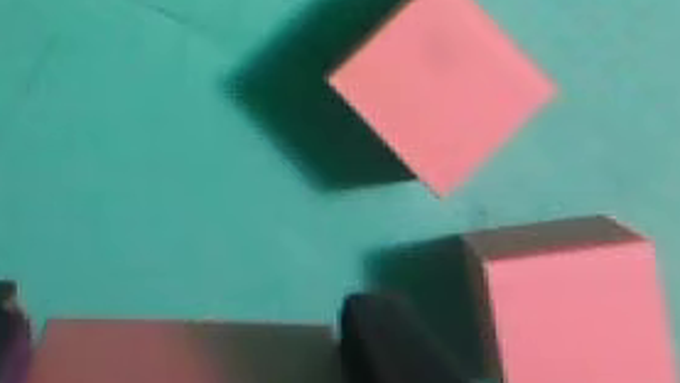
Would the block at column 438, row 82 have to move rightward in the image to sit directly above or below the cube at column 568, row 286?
yes
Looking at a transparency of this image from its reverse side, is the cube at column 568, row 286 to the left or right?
left
